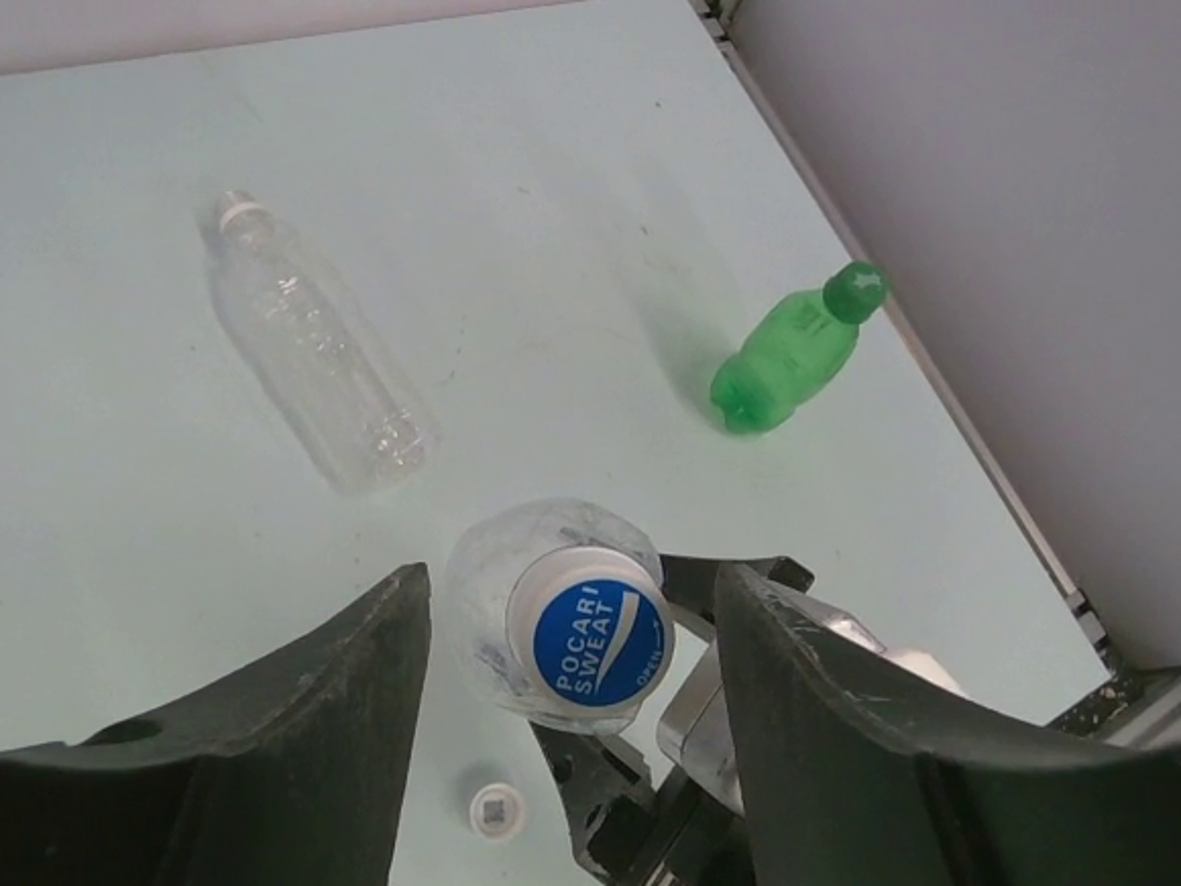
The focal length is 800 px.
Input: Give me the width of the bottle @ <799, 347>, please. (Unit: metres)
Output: 0.058 meters
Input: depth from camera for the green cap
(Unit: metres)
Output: 0.447 meters
